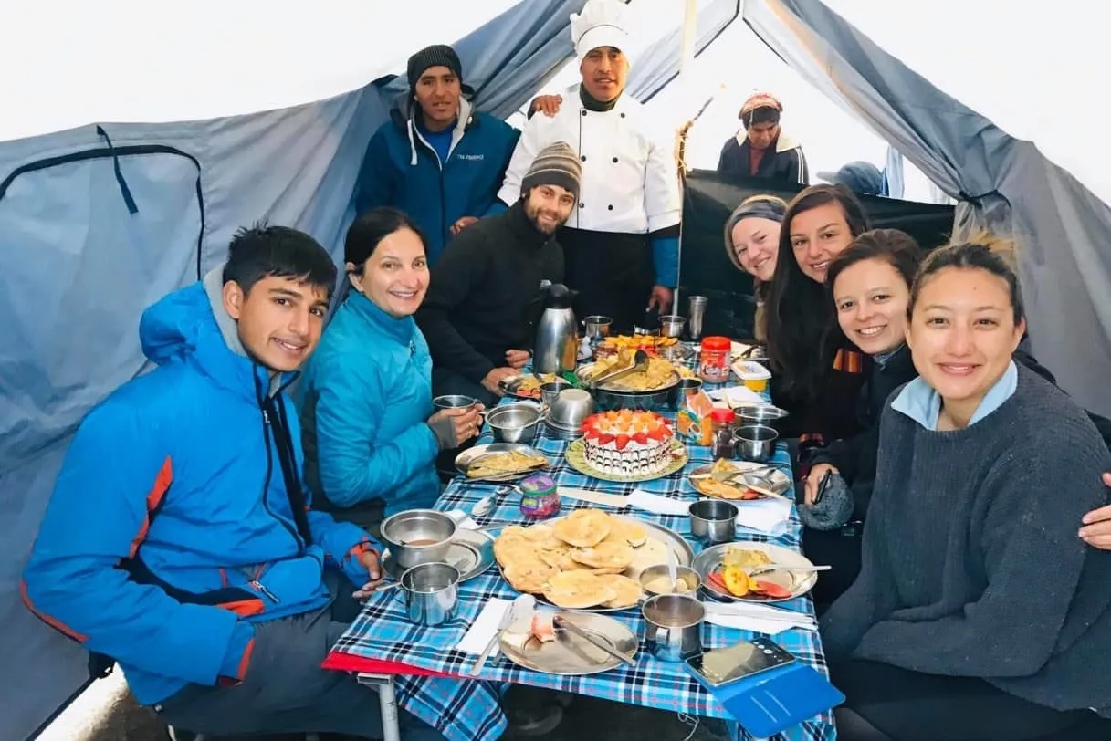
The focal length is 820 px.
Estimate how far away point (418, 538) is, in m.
2.096
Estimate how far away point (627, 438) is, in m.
2.502
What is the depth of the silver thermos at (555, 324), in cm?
342.8
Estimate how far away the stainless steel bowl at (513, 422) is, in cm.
283.0
